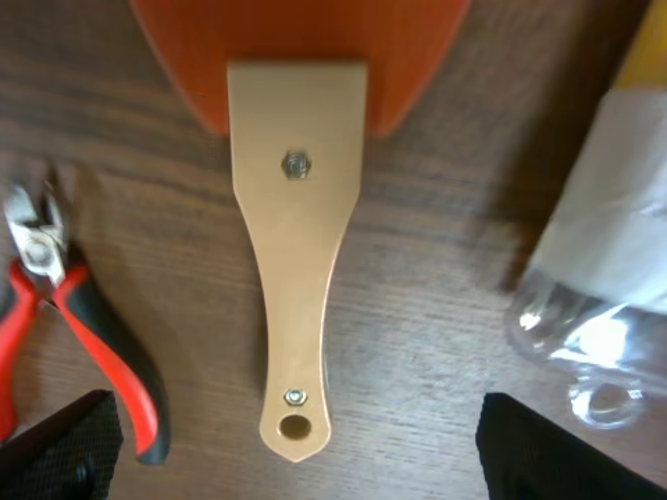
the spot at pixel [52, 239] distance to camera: 129 mm
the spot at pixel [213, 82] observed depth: 116 mm
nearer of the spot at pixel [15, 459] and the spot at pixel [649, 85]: The spot at pixel [15, 459]
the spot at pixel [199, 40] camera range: 113 mm
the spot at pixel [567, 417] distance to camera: 174 mm
